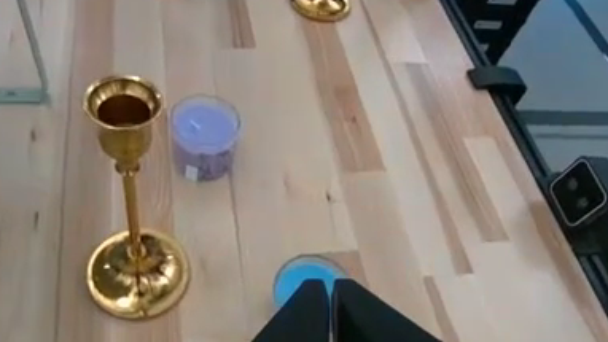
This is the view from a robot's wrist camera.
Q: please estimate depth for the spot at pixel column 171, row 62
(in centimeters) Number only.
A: 48.6
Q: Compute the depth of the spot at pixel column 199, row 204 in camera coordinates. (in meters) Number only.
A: 0.396
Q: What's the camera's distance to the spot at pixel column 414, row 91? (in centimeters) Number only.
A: 53.4
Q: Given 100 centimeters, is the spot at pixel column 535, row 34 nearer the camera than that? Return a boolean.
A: false
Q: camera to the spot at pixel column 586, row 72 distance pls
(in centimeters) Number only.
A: 224.5
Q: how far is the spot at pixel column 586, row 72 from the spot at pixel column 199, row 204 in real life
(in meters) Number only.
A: 2.283
